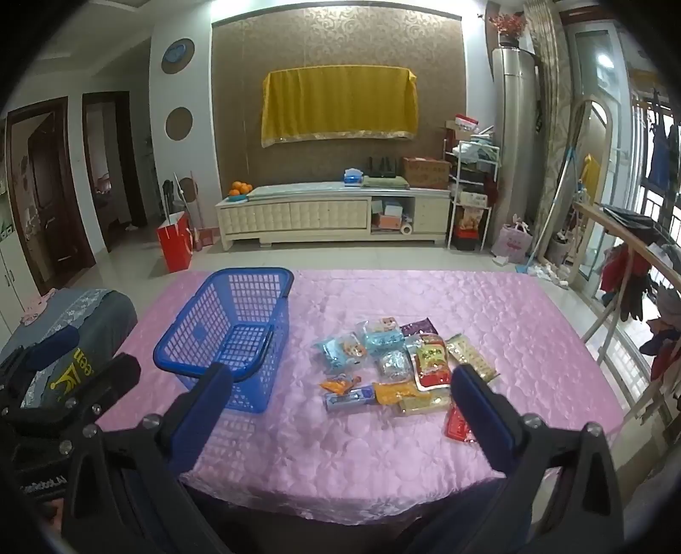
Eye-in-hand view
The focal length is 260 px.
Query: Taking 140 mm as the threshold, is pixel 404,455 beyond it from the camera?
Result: yes
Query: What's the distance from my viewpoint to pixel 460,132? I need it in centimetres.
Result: 150.4 cm
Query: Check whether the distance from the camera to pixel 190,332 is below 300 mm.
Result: no
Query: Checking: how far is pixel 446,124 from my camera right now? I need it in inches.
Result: 64.6 in
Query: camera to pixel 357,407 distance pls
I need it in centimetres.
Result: 37.8 cm
